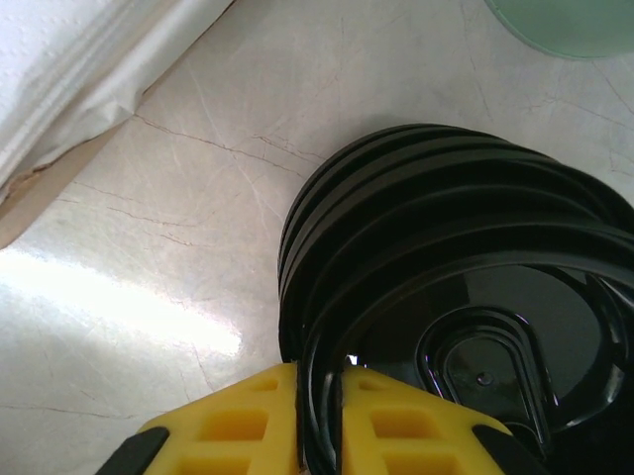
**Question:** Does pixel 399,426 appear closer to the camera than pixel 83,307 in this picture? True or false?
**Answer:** True.

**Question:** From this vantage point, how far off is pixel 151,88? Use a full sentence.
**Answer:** Along the camera's viewing axis, pixel 151,88 is 11.9 centimeters out.

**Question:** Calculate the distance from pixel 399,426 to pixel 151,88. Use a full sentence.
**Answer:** As the crow flies, pixel 399,426 to pixel 151,88 is 11.4 centimeters.

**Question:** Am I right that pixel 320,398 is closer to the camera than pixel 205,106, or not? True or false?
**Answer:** True.

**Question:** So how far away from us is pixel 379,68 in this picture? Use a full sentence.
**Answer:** Pixel 379,68 is at a depth of 12.6 centimeters.

